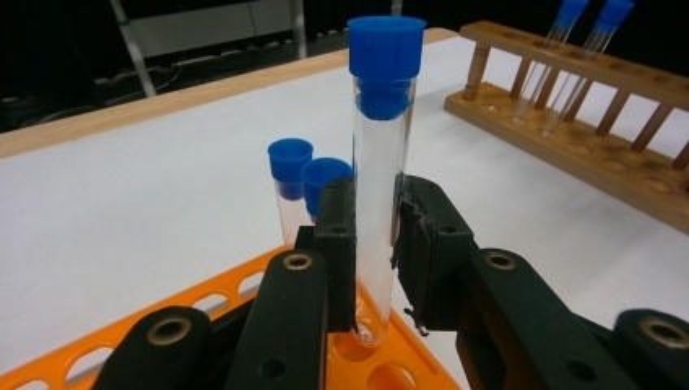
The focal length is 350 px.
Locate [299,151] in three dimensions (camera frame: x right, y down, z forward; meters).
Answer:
(-0.016, -0.016, 0.129)

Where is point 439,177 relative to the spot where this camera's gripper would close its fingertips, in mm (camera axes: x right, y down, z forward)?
(70, -23, 181)

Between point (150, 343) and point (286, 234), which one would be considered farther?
point (286, 234)

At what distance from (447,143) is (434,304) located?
274 mm

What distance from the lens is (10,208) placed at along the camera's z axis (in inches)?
10.42

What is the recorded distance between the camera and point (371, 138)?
72mm

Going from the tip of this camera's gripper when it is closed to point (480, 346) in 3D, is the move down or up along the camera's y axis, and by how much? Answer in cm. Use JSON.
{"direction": "down", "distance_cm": 2.3}

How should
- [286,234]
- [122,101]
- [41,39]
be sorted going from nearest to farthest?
[286,234]
[41,39]
[122,101]

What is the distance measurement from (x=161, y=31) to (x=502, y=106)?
5.127 ft

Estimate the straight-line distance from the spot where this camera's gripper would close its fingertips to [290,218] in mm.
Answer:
42

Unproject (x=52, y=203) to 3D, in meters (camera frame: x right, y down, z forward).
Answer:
(-0.224, 0.006, 0.269)

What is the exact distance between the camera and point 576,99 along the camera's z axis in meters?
0.321

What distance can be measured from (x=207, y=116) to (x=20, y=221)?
0.585 feet

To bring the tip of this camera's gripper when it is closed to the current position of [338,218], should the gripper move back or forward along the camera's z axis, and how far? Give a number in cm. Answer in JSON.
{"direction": "back", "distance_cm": 3.3}

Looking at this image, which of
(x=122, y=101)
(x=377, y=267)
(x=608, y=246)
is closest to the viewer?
(x=377, y=267)

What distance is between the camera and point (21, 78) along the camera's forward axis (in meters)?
1.453

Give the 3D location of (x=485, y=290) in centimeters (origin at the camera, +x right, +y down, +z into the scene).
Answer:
(2.6, 1.7, 6.5)

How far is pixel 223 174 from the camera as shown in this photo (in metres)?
0.297

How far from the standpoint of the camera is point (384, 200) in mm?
81

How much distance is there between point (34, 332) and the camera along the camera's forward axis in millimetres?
193

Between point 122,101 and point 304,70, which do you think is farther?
point 122,101

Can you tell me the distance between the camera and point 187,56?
1.956 metres

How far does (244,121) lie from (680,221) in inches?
14.61

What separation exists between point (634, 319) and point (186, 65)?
7.403 ft

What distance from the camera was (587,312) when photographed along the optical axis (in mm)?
203

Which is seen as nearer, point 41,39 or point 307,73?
point 307,73

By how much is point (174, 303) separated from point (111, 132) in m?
0.276
